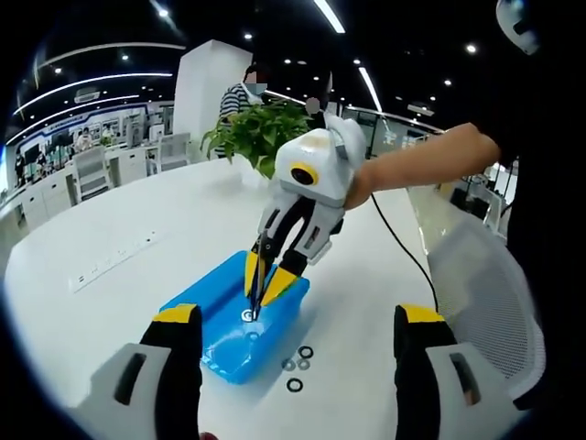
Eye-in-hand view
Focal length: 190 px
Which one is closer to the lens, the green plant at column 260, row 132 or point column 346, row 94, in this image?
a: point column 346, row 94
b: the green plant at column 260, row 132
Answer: b
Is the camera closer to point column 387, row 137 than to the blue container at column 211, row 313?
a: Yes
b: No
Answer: b
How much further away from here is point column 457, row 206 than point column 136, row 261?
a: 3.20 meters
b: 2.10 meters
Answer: a
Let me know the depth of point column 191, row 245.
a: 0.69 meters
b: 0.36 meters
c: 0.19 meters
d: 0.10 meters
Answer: b
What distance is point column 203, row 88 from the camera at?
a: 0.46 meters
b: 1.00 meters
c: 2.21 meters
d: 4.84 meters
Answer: c
